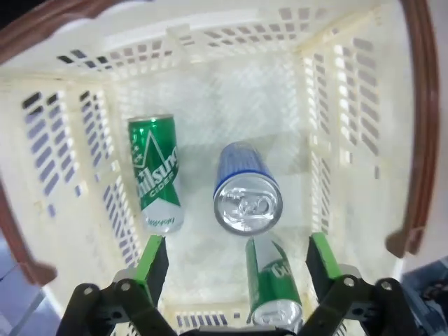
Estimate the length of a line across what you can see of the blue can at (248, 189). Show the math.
Actual size ≈ 4.6 cm
Endpoints: (215, 189), (278, 189)
Apparent size = 278 - 215 = 63 px
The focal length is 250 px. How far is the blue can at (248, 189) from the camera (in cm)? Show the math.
Depth = focal length · actual size / apparent size = 250 · 4.6 / 63 = 18.3 cm
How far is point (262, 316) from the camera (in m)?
0.216
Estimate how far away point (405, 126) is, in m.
0.106
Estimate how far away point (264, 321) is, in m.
0.217
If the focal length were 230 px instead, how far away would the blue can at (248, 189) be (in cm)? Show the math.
Depth = focal length · actual size / apparent size = 230 · 4.6 / 63 = 16.8 cm
